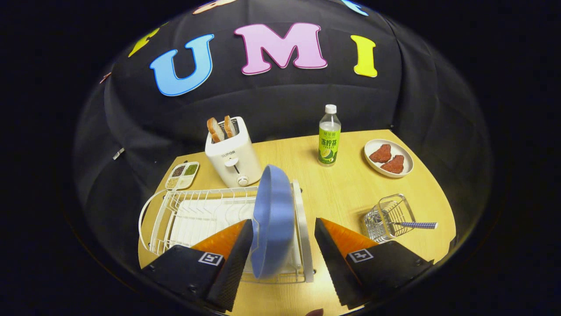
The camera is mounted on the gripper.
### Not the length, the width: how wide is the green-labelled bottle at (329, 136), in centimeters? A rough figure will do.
Probably around 6 centimeters.

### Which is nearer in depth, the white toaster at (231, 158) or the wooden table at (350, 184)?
The nearer one is the white toaster.

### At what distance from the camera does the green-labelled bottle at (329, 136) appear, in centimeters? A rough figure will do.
Approximately 36 centimeters.

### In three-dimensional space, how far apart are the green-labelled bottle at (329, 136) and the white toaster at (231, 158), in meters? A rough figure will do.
approx 0.25 meters

